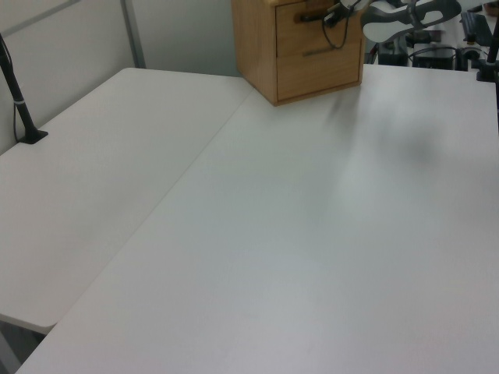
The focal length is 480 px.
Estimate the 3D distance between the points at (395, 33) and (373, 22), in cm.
6.1
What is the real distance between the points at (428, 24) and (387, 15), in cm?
9.7
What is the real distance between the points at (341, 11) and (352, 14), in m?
0.031
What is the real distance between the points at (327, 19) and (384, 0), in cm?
24.0
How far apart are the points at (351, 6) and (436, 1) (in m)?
0.284
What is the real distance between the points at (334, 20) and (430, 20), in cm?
38.9
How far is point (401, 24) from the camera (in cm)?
112.1
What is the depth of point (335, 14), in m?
1.353
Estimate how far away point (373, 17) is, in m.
1.157
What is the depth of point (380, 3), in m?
1.161
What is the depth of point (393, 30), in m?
1.149
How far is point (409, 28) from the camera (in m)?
1.123
